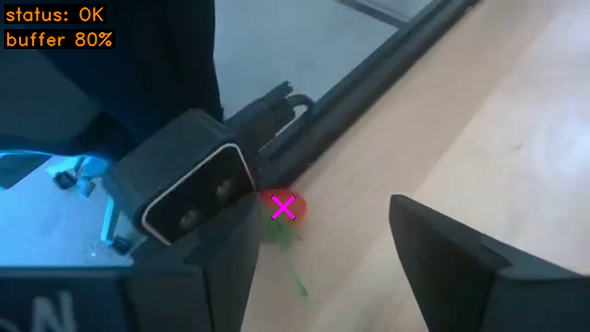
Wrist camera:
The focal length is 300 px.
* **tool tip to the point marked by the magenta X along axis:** 3.2 cm
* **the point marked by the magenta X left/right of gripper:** left
